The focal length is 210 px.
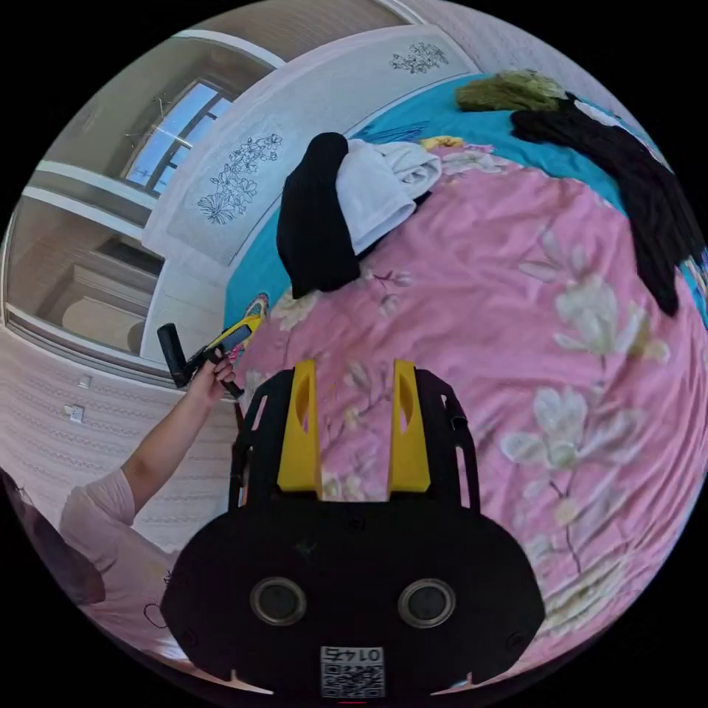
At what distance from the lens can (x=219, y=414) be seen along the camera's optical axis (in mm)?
1353

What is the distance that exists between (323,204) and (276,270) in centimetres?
34.2

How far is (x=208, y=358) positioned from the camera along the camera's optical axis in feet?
1.114

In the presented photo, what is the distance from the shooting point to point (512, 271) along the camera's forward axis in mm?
168

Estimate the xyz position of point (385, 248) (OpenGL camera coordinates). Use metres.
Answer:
(0.047, 0.171, -0.284)

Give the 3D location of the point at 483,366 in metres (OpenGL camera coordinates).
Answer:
(0.123, -0.005, -0.175)

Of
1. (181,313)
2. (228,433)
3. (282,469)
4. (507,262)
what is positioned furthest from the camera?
(228,433)

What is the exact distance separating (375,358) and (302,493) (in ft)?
0.674

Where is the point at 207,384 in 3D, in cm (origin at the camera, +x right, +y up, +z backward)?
(-29.1, -4.6, -35.1)

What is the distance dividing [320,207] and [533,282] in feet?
0.920

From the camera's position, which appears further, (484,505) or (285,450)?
(484,505)

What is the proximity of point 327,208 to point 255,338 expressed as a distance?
0.356 metres

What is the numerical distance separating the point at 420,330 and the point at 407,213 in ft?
0.514

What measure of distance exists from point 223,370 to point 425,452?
41.3 cm

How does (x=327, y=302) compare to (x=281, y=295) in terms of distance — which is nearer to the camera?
(x=327, y=302)

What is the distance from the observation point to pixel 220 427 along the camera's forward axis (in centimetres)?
129.3

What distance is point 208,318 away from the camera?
3.116 feet

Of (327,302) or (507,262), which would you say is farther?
(327,302)

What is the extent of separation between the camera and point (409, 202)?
198 millimetres

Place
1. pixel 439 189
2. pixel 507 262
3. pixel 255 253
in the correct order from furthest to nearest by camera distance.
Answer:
1. pixel 255 253
2. pixel 439 189
3. pixel 507 262

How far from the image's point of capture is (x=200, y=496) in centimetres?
86.1

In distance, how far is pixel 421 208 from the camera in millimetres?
256

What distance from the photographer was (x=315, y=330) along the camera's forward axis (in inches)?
13.31
